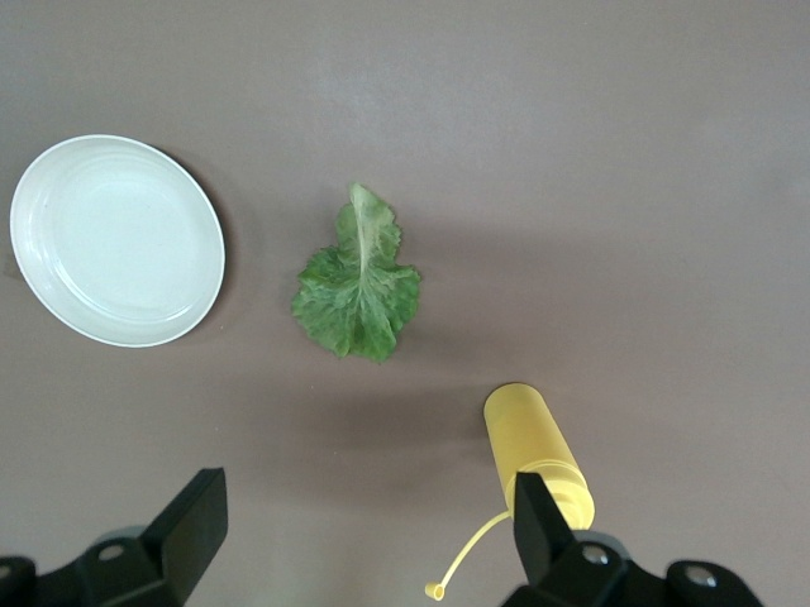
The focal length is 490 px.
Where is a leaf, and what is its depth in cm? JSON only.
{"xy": [356, 300], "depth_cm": 47.2}
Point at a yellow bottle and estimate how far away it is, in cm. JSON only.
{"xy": [527, 439], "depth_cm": 39.9}
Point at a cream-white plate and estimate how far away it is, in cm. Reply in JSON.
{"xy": [117, 233], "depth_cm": 46.7}
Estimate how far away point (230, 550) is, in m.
0.577
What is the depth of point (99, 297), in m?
0.484
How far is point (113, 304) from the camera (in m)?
0.486
